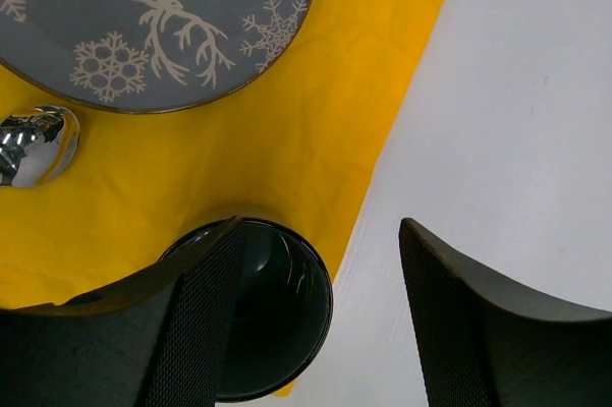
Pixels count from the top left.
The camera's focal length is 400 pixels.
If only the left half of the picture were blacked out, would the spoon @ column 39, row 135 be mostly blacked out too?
yes
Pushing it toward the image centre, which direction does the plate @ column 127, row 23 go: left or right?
right
